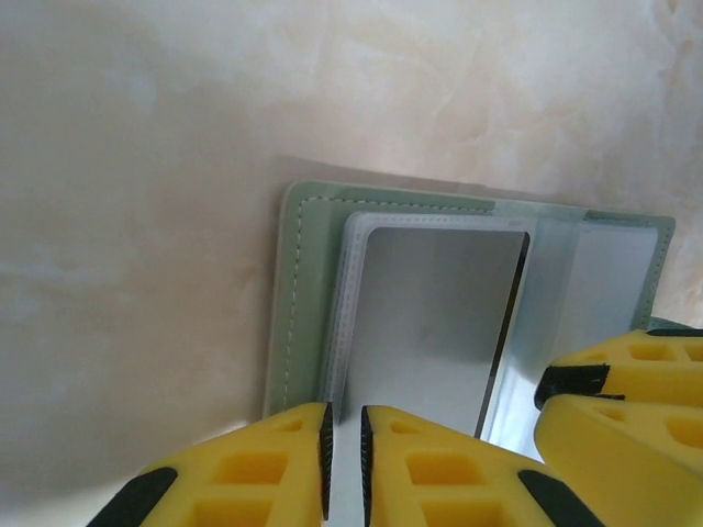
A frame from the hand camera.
Quick one: depth of the silvery credit card near <441, 318>, in centimetres? Roughly is fine. Leave out the unit. 12
Taking 30 centimetres as the threshold, is the point at <637, 124> beyond it from the camera? nope
How much farther from the camera is the point at <565, 40> than the point at <15, 246>, in centimetres? Roughly is fine. Leave out the unit. 5
What distance separates the point at <595, 394> from the camera, in centimetres? Roughly is fine. Leave out the unit. 12
How far would I have to move to get from the silvery credit card near <441, 318> to the point at <15, 246> in a straight line, in centimetres? Roughly is fine. Leave out the unit. 9
The point at <291, 93>: more than 4 centimetres from the lens or not? yep
How far away does the point at <250, 445> sit from the point where this was shot, in centimetres? Roughly is fine. Leave out the unit. 7
I want to know how far the point at <56, 191> is from the camera. Give it in centimetres. Roughly is fine. Leave out the unit. 7
